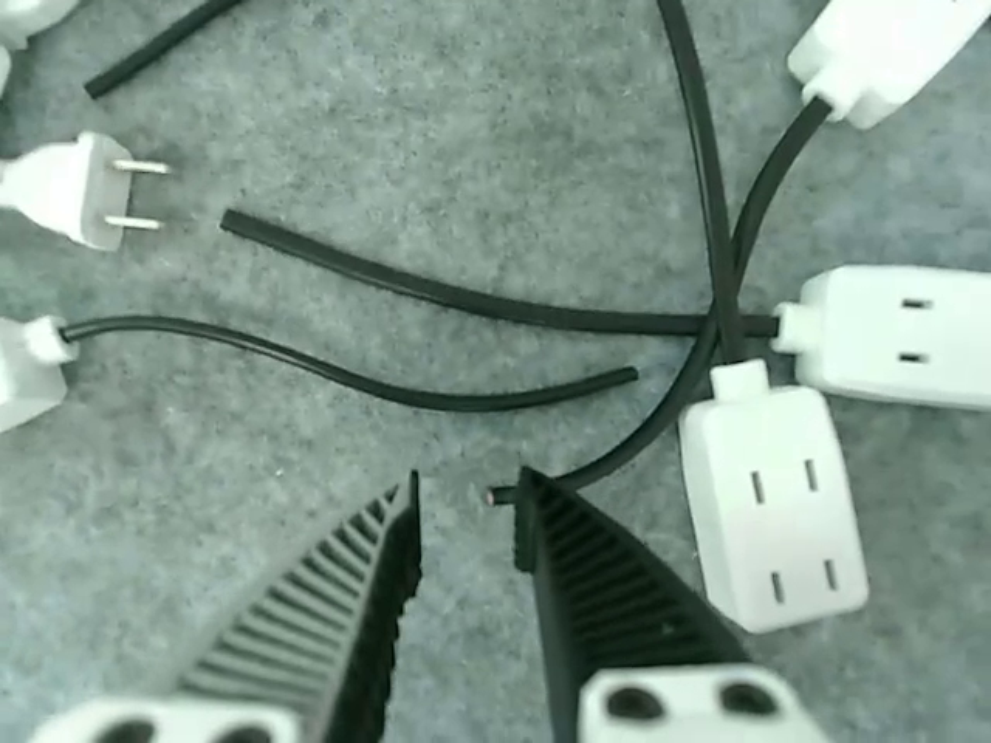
(1) Counting pixel rows from the top of the image, which of the white two-prong plug at (x=68, y=191) or the outlet socket at (x=771, y=497) has the lower row index?
Solution: the white two-prong plug
(2) Reading across the image the way English is read, which one comes later, the white two-prong plug at (x=68, y=191) or the outlet socket at (x=771, y=497)?
Solution: the outlet socket
(3) Which side of the outlet socket at (x=771, y=497), left or right in the camera view, faces away from the white two-prong plug at (x=68, y=191)?
Solution: right
